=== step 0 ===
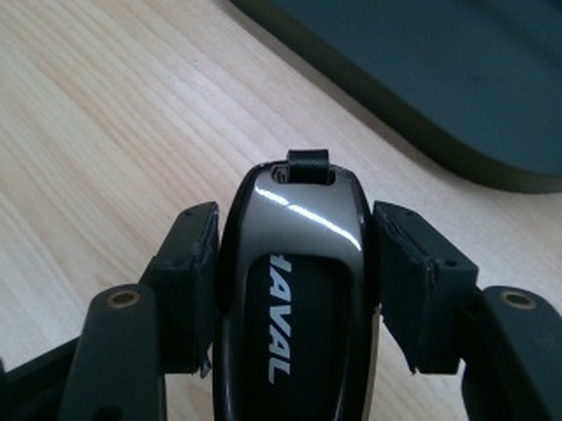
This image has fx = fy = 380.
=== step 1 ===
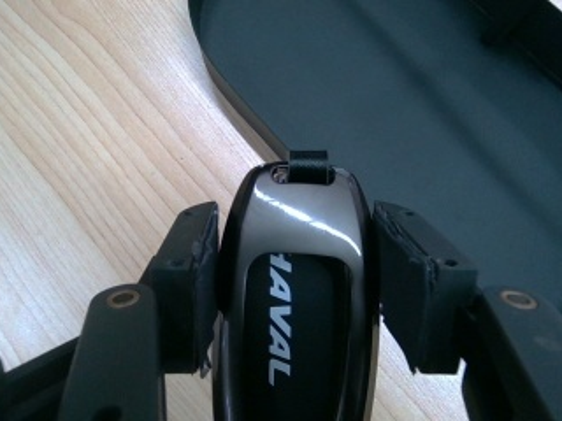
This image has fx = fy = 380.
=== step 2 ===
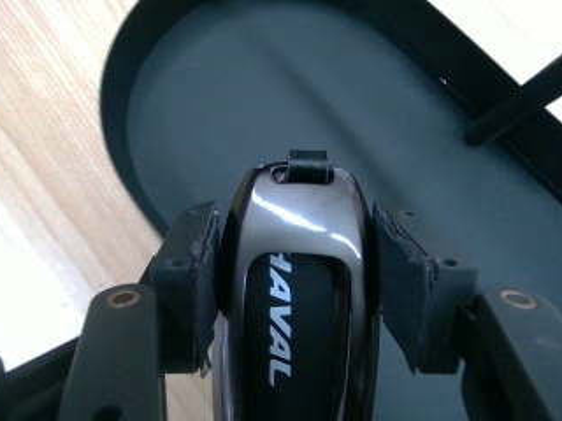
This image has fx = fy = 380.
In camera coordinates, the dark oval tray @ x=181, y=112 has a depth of 192 millimeters.
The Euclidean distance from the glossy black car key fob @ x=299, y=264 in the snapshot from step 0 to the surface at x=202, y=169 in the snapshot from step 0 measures 139 millimeters.
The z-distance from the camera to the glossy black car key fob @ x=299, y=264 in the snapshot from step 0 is 81 millimeters.
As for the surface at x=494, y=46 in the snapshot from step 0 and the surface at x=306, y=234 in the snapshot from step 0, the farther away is the surface at x=494, y=46 in the snapshot from step 0.
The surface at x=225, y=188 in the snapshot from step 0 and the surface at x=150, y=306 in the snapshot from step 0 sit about 143 millimeters from each other.
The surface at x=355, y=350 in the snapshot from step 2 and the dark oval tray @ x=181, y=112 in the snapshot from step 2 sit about 152 millimeters from each other.
